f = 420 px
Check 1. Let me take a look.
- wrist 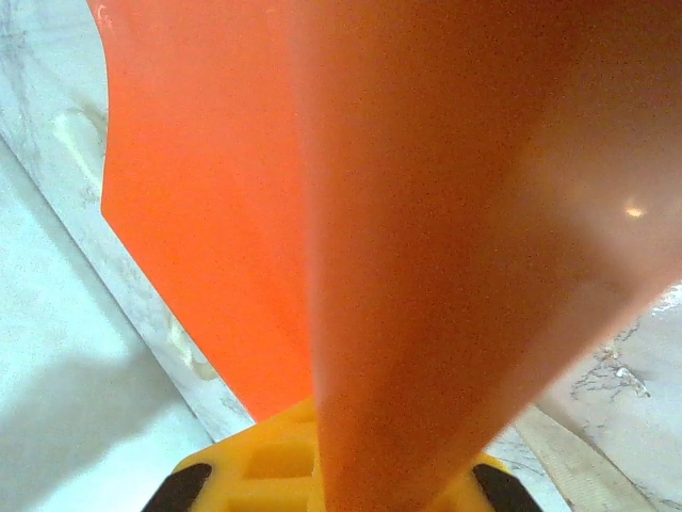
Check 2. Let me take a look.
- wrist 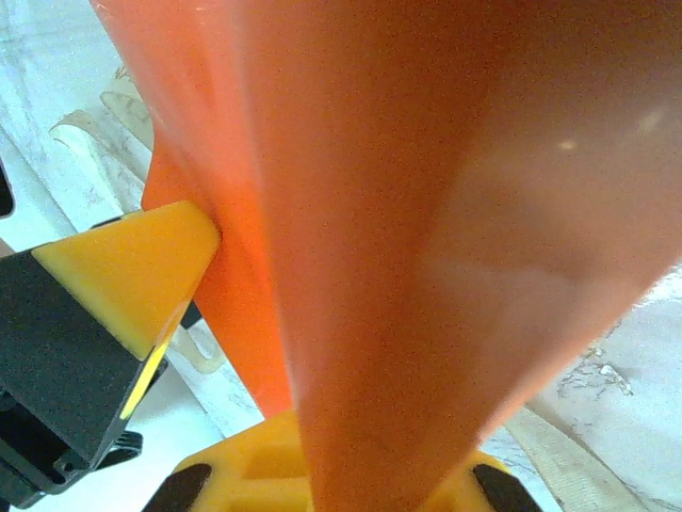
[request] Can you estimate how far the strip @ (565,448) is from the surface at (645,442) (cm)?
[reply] 3.1 cm.
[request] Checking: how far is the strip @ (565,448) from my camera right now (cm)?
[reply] 15.5 cm.
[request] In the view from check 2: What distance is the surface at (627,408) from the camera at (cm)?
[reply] 12.7 cm.
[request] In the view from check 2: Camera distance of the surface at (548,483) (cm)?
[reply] 17.1 cm.
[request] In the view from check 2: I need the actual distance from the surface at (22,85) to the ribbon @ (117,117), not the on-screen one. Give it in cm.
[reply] 19.6 cm.
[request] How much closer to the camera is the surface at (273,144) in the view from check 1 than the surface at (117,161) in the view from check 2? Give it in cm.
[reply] 15.5 cm.
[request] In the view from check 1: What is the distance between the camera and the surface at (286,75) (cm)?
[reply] 13.9 cm.
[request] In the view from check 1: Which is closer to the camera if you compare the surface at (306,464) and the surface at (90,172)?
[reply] The surface at (306,464).
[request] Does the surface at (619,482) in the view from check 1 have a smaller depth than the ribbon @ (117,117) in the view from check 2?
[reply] Yes.
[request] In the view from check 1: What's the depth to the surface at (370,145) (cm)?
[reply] 12.6 cm.
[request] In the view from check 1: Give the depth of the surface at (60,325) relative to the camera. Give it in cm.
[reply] 59.1 cm.
